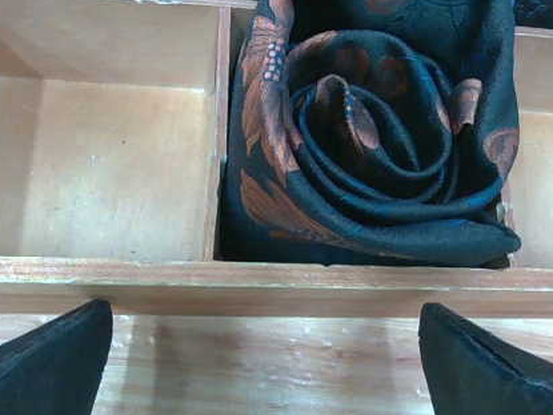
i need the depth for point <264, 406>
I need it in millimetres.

166

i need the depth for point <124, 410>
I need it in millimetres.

160

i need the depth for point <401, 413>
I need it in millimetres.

171

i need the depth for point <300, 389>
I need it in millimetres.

170

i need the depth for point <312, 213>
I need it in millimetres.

107

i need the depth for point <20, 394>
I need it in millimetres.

99

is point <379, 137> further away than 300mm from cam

No

